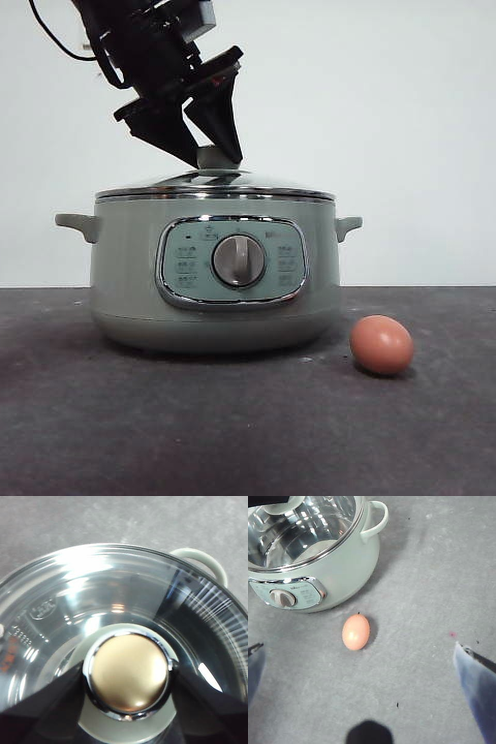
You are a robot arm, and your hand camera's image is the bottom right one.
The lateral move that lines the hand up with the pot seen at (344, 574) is 3 cm to the left.
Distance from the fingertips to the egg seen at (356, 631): 28 cm.
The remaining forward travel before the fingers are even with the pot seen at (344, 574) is 28 cm.
